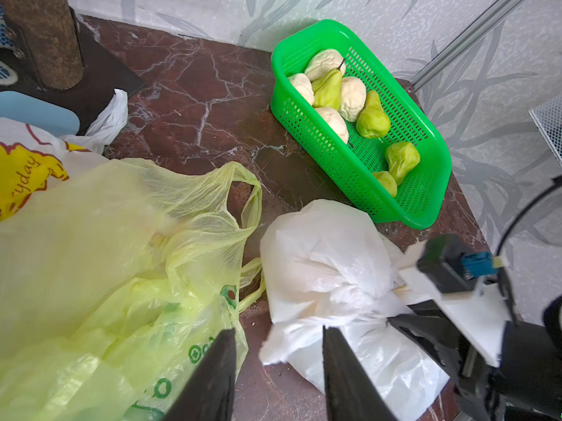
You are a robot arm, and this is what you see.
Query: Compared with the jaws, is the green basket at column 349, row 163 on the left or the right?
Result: right
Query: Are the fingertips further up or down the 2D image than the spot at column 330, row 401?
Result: up
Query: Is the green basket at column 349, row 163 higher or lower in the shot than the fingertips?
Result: higher
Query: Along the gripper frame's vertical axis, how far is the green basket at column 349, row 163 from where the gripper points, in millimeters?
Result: 40 mm down
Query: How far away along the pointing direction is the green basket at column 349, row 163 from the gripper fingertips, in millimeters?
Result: ~307 mm
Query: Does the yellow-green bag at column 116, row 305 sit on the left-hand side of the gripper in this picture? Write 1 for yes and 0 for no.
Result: 1
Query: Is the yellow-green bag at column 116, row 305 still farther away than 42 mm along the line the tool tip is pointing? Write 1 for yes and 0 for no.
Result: 1
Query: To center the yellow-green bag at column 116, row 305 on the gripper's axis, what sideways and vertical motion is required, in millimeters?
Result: 144 mm to the left; 89 mm down
